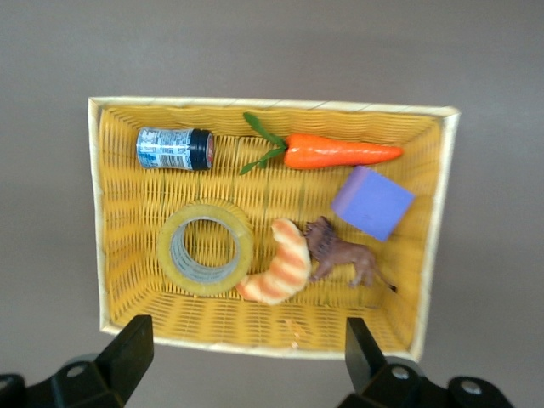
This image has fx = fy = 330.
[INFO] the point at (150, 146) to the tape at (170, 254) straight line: 0.125 m
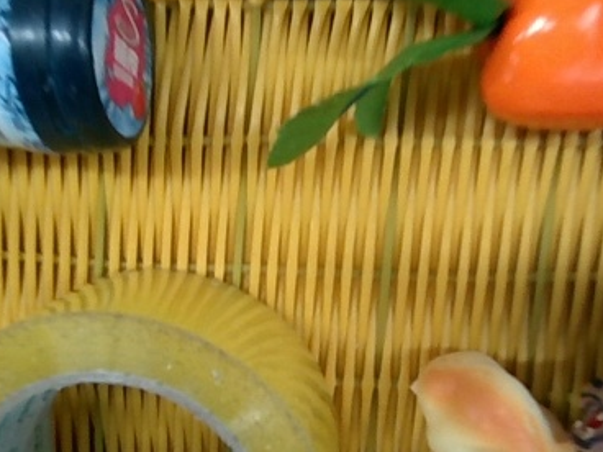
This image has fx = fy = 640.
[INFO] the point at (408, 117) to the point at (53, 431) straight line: 0.150 m
